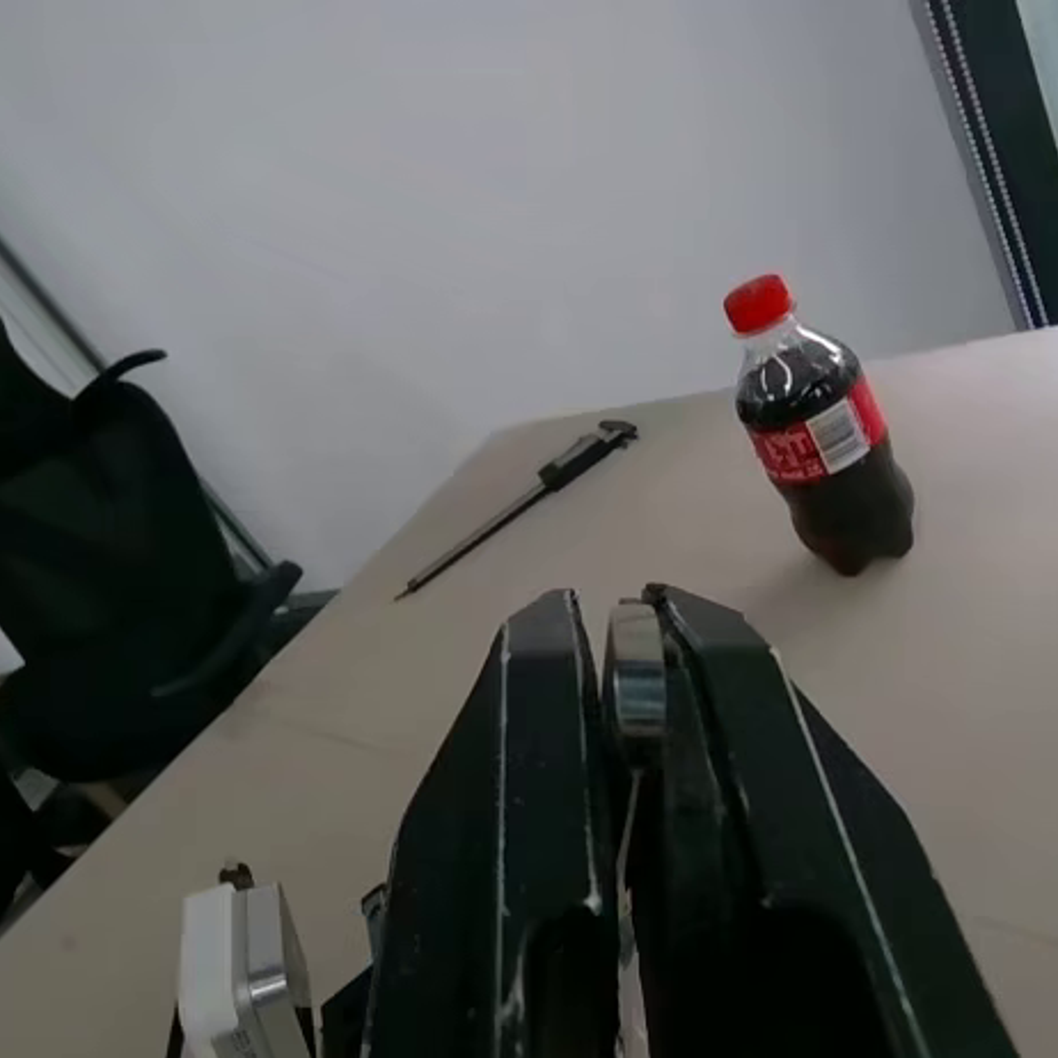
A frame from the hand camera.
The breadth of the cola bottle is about 5.7 centimetres.
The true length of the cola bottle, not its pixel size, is 14.4 centimetres.
